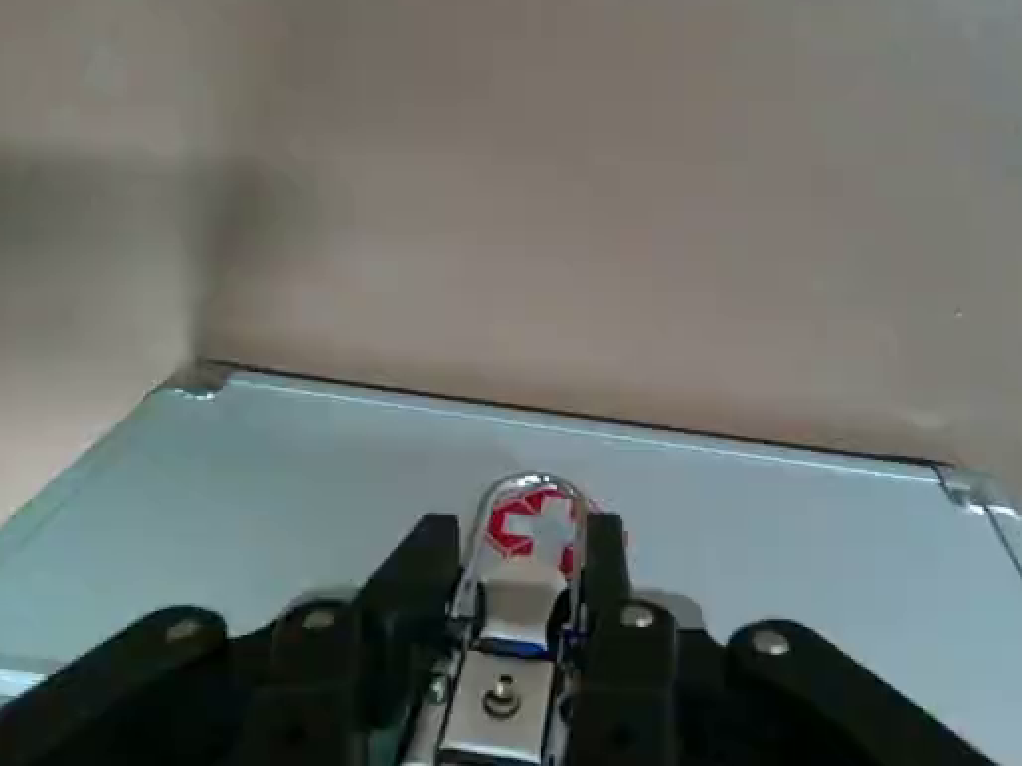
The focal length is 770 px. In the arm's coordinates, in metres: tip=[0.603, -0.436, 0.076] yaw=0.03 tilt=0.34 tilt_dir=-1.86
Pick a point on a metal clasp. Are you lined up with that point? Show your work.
Metal clasp: pixel (502, 675)
Going straight down, the gripper lands at: (519, 553)
Gap right in the image ≈ 0.001 m
Gap up in the image ≈ -0.004 m
Image right, in the arm's axes = (cos(yaw), sin(yaw)) = (cos(0.03), sin(0.03)) = (1.000, 0.030)
Image up, in the arm's axes = (-sin(yaw), cos(yaw)) = (-0.030, 1.000)
Move = gap right * image right + gap up * image up = 0.001 * (1.000, 0.030) + (-0.004) * (-0.030, 1.000) = (0.001, -0.004) m
Goal = tip + move = (0.603, -0.436) + (0.001, -0.004) = (0.604, -0.440) m
Length of the move = sqrt(0.001^2 + (-0.004)^2) = 0.004 m
Lined up (within 0.02 m)? 0.004 < 0.02, so yes
